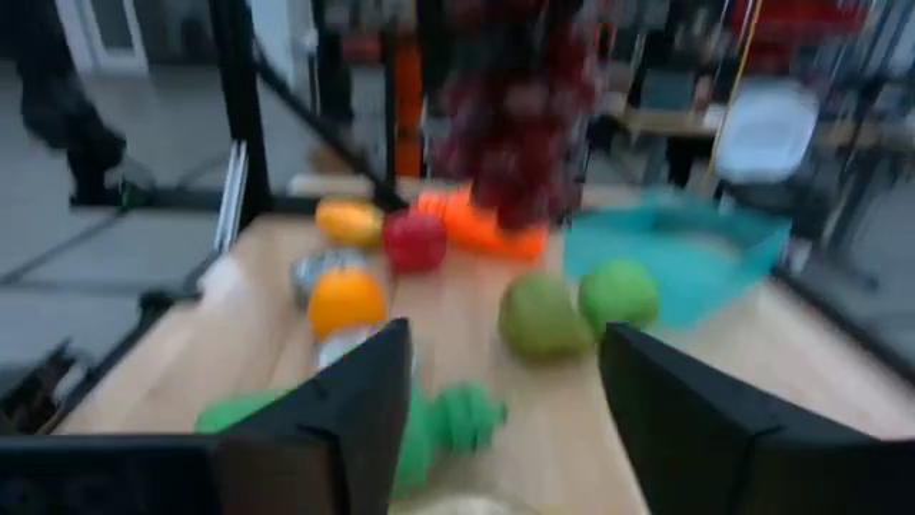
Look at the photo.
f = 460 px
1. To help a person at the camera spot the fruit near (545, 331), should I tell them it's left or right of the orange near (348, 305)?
Right
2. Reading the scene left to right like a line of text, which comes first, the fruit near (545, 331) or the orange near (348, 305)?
The orange
